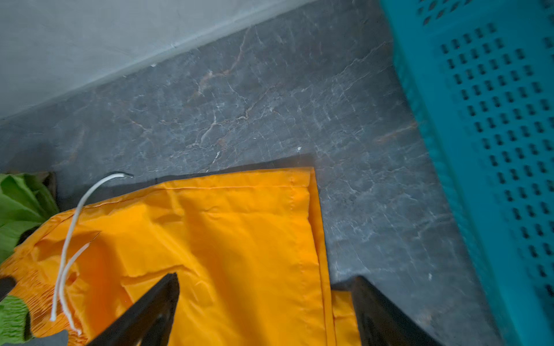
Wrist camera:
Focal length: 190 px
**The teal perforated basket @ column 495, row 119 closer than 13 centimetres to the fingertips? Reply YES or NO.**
NO.

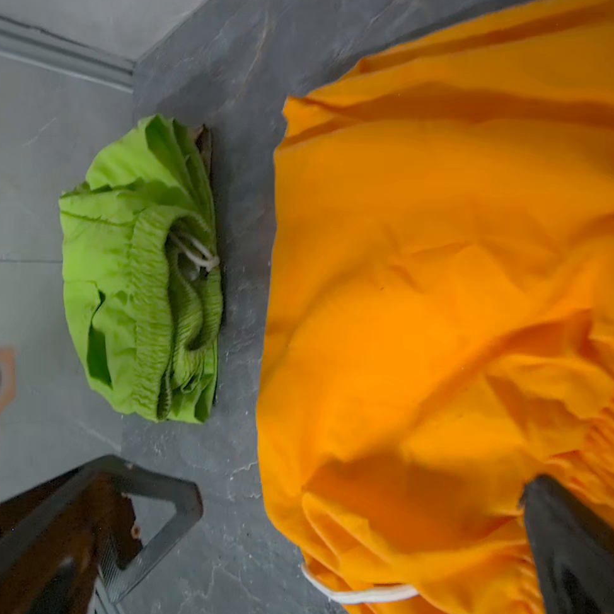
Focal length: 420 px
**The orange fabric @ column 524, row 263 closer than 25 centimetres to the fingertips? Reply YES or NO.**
YES.

